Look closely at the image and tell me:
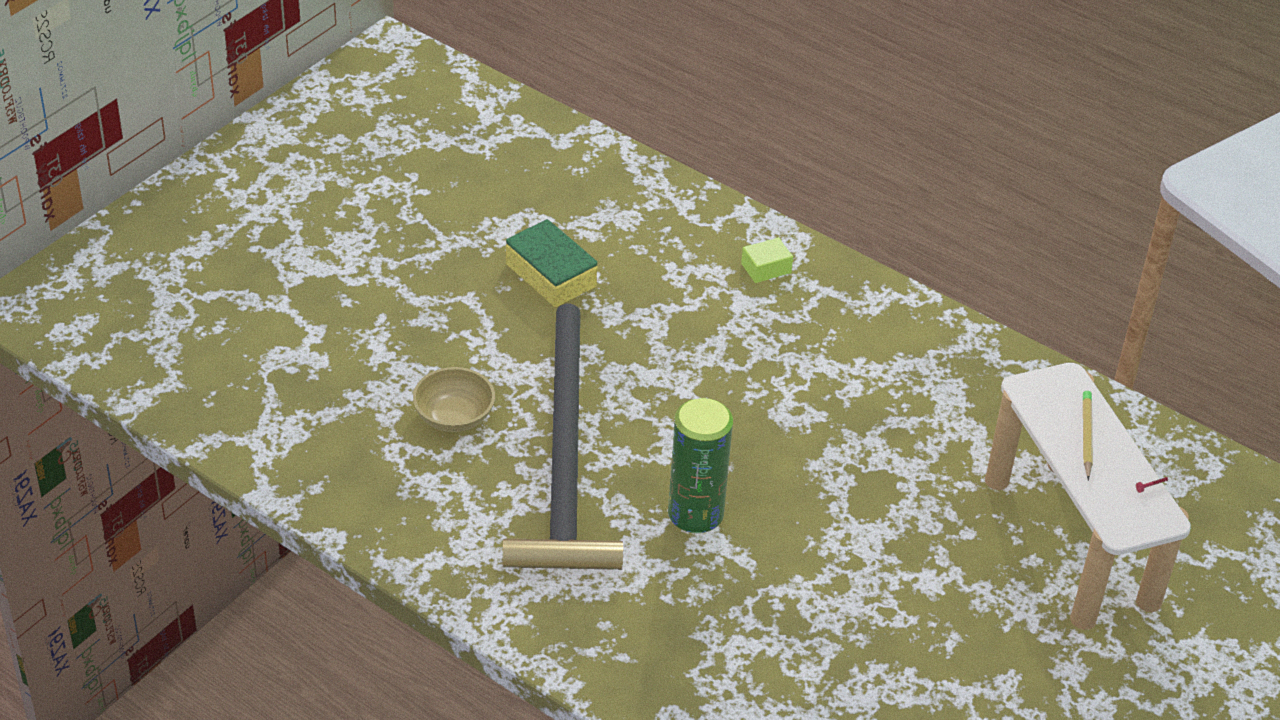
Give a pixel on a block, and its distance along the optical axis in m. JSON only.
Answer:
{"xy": [767, 260], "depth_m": 2.388}

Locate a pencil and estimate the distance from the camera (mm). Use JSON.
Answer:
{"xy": [1087, 432], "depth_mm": 2079}

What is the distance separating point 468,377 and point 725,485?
30.0 centimetres

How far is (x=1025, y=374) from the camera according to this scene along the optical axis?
2.142 m

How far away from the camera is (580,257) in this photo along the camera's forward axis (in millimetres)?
2363

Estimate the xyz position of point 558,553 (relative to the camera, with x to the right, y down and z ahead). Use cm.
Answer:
(-7.4, 17.7, 208.9)

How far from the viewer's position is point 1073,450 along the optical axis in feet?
6.803

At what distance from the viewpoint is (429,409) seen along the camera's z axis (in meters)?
2.238

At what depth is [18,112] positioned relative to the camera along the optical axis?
2.267 metres

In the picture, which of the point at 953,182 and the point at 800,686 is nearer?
the point at 800,686

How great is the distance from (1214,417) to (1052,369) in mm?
1289

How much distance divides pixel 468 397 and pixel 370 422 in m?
0.099

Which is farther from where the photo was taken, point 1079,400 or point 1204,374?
point 1204,374

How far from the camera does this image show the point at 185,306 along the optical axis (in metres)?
2.338

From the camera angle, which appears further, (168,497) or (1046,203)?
(1046,203)

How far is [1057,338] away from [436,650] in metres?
1.096

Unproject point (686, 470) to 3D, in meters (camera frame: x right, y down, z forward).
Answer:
(0.042, 0.101, 2.084)

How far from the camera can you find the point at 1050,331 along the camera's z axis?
347.1 centimetres

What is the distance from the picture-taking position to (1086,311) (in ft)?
11.505
